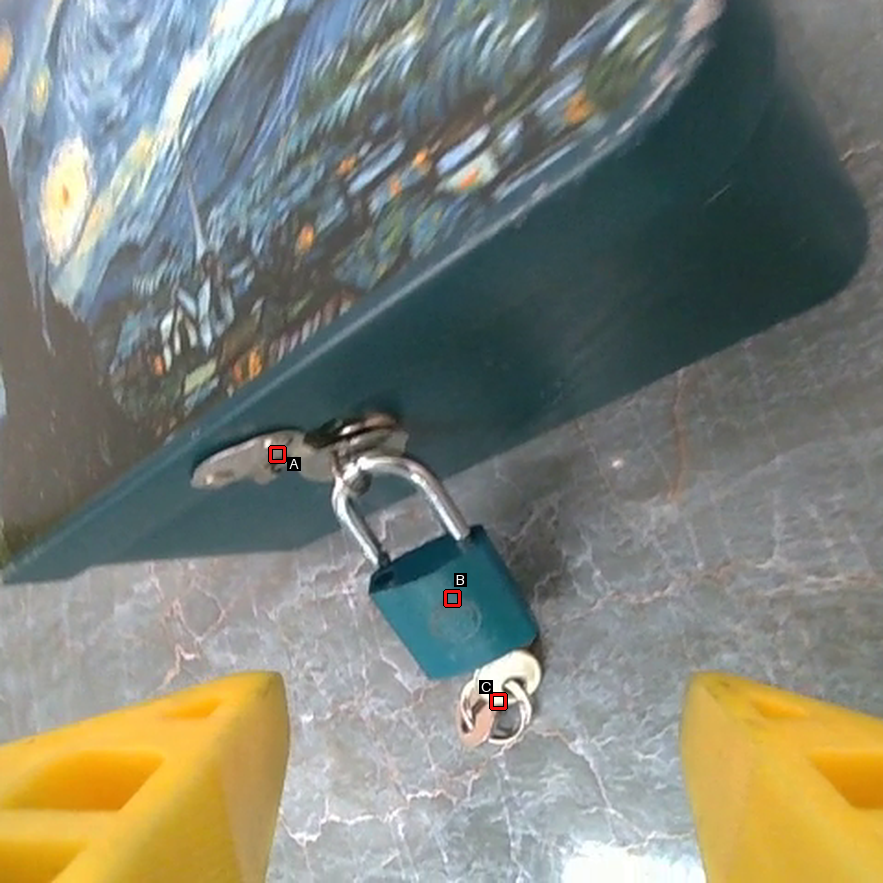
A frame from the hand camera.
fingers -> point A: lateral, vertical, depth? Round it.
3 cm left / 2 cm up / 3 cm forward

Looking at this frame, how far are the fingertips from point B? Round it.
4 cm

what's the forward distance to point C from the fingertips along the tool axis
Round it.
4 cm

